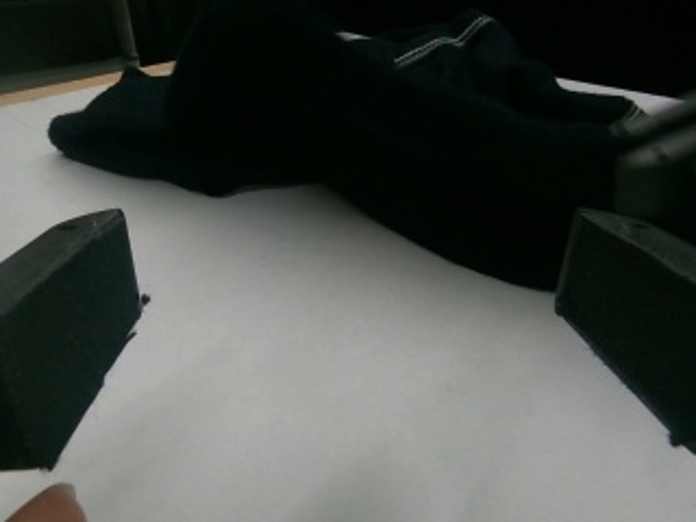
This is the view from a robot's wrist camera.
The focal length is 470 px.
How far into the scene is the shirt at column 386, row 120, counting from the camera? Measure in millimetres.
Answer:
about 218 millimetres
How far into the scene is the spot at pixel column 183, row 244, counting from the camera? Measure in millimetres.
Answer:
about 217 millimetres
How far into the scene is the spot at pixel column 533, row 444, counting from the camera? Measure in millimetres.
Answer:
about 146 millimetres
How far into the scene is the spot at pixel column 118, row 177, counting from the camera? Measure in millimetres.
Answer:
about 268 millimetres
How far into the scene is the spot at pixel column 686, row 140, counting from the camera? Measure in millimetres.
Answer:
about 160 millimetres
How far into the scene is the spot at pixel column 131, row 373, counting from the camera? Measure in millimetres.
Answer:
about 155 millimetres
